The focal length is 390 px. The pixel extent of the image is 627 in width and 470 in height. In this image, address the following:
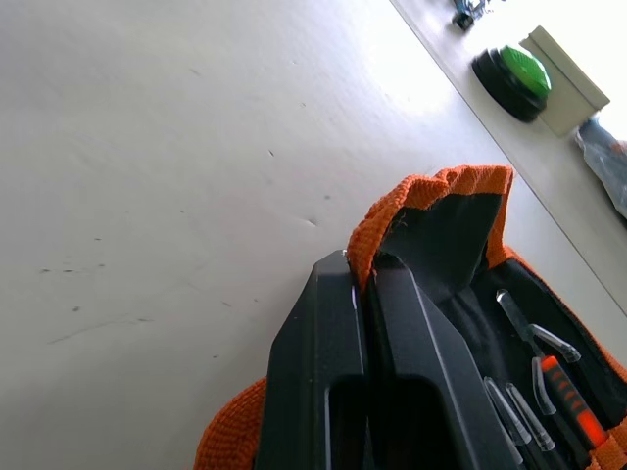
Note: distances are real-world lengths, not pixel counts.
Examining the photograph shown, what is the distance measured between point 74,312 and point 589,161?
0.446 m

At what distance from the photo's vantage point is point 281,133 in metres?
0.157

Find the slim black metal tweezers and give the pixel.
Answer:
[529,338]

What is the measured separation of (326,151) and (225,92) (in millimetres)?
48

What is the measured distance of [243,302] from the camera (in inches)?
4.14

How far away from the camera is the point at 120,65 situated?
129mm

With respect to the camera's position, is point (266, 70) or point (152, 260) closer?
point (152, 260)

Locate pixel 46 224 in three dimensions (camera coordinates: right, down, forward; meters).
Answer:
(-0.064, -0.002, 0.090)

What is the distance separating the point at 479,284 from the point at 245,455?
0.130m

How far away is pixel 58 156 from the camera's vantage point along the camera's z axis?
0.329 feet

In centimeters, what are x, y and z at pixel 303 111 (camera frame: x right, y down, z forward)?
(-0.4, -5.5, 17.4)

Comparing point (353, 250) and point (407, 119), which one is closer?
point (353, 250)

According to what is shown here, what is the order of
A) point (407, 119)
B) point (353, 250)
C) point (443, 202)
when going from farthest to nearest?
point (407, 119), point (443, 202), point (353, 250)

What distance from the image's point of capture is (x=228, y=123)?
0.466ft

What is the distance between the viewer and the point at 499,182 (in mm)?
130

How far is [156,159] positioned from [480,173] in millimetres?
103

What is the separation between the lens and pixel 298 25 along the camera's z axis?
216 mm

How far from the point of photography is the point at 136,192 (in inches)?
4.19
